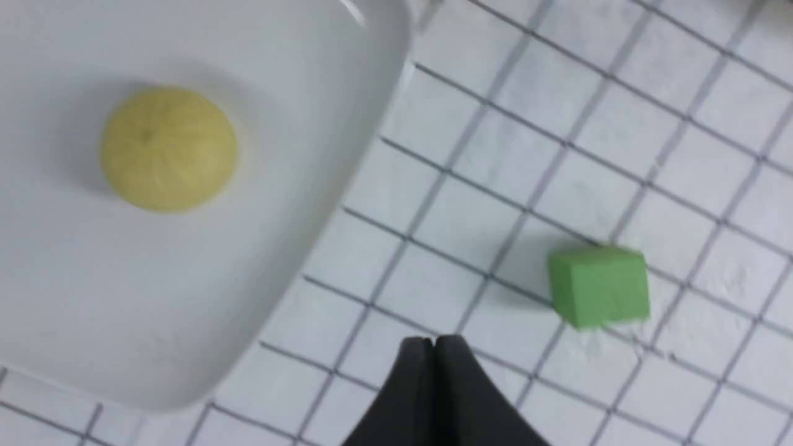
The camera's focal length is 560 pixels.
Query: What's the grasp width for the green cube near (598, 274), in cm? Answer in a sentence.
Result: The estimated width of the green cube near (598, 274) is 4.5 cm.
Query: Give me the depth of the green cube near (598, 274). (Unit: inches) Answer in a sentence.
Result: Looking through the camera, the green cube near (598, 274) is about 10.1 in away.
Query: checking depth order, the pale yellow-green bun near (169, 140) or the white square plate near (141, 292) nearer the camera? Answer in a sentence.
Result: The pale yellow-green bun near (169, 140) and the white square plate near (141, 292) differ in depth, and the closer of them is the pale yellow-green bun.
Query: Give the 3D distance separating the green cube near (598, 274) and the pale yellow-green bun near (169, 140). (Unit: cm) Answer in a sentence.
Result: The distance separating the green cube near (598, 274) and the pale yellow-green bun near (169, 140) is roughly 19.4 cm.
